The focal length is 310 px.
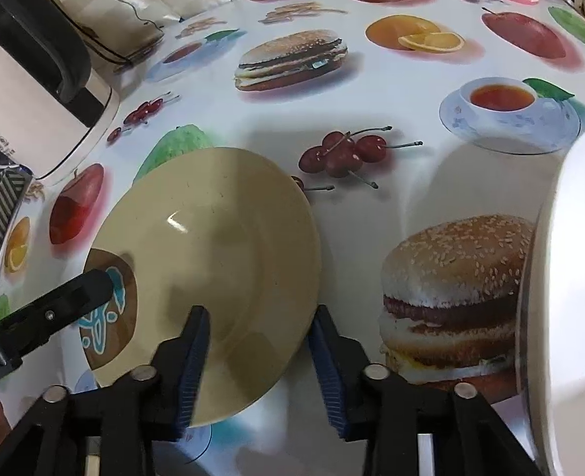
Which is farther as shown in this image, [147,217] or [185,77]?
[185,77]

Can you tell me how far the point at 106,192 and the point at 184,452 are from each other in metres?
0.20

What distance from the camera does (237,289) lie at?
14.0 centimetres

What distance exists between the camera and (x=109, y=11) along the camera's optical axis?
267mm

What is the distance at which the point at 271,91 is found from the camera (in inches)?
7.97

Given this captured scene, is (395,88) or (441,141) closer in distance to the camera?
(441,141)

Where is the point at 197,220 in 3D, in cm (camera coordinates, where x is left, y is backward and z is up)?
(5.2, -16.2, 1.0)

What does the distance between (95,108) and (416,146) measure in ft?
0.97

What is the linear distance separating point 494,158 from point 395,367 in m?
0.12

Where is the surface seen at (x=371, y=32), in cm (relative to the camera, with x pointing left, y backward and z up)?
(-7.0, -20.4, 16.7)

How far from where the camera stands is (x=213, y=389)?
4.37 inches

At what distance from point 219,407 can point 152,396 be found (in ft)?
0.16

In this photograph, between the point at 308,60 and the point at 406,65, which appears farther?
the point at 308,60

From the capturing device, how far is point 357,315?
12.6 centimetres

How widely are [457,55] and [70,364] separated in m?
0.35

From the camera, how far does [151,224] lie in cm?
16.8

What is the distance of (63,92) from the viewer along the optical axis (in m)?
0.20

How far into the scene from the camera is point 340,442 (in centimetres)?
10.5

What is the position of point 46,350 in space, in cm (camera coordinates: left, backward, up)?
(18.9, -17.0, -9.1)

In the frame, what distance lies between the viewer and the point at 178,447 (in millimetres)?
120

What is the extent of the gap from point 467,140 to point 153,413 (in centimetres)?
18.2
